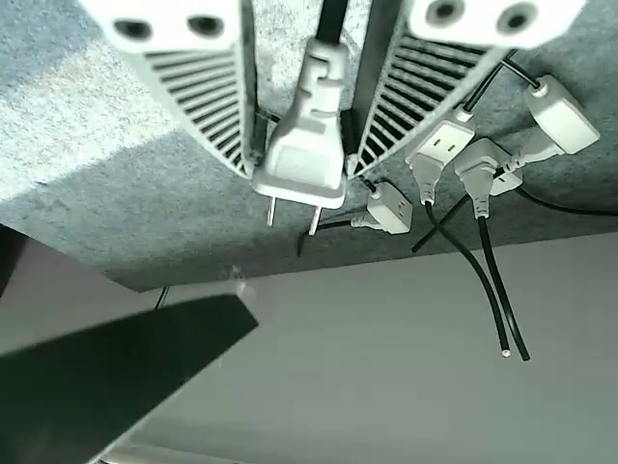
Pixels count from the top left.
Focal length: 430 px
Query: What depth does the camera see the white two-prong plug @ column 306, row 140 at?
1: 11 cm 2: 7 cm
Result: 1: 11 cm
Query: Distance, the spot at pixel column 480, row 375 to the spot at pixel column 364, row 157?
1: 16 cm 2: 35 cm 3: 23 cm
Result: 2: 35 cm
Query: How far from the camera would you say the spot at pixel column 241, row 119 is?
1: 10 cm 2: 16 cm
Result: 1: 10 cm
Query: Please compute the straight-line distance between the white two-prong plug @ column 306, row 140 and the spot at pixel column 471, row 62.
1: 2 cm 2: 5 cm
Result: 2: 5 cm
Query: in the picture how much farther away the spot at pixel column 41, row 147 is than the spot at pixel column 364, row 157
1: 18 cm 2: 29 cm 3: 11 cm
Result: 2: 29 cm
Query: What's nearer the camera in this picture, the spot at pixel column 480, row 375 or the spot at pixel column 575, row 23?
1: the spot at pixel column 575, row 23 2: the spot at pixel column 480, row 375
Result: 1: the spot at pixel column 575, row 23
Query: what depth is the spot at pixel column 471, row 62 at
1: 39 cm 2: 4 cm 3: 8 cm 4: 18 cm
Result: 3: 8 cm
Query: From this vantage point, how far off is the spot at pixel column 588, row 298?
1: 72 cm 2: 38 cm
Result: 2: 38 cm
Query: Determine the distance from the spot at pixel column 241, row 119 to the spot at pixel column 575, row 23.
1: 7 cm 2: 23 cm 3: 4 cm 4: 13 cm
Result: 2: 23 cm
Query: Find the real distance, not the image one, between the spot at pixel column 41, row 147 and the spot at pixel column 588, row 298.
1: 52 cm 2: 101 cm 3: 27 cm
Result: 1: 52 cm
